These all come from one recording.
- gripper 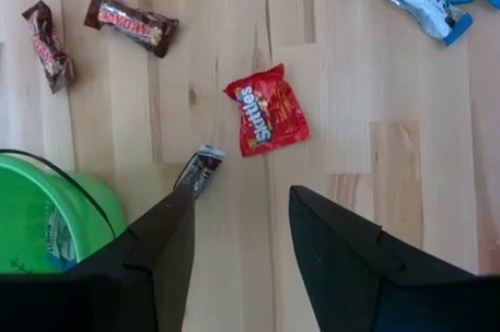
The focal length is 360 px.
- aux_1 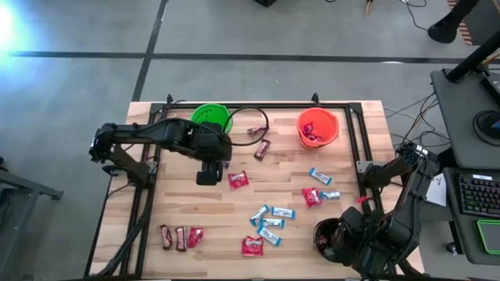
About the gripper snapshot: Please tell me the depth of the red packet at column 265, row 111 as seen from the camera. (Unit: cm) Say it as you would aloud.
thirty-four centimetres

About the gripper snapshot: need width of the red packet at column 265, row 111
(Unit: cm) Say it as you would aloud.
six centimetres

